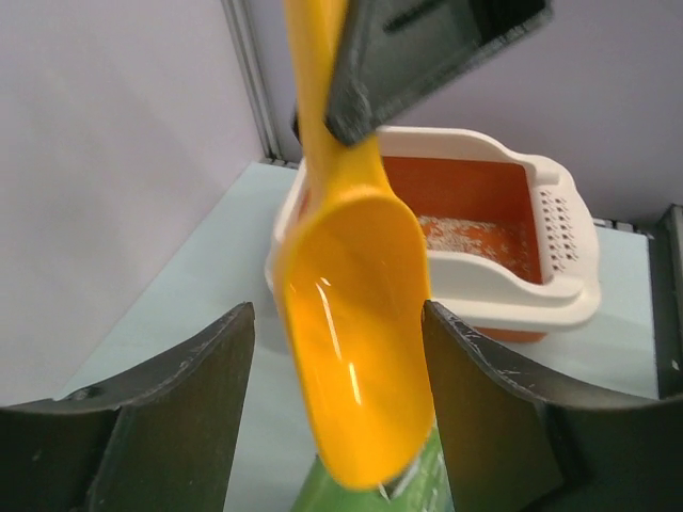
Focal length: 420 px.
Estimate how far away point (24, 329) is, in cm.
48.8
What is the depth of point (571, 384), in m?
0.080
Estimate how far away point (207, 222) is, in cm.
73.0
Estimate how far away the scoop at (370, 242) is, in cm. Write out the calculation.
Real size ≈ 5.7 cm
Endpoints: (281, 246), (424, 241)
Apparent size = sqrt((424 - 281)^2 + (246 - 241)^2) = 143 px
Distance from the camera = focal length * real size / apparent size = 420 * 5.7 / 143 = 16.7 cm
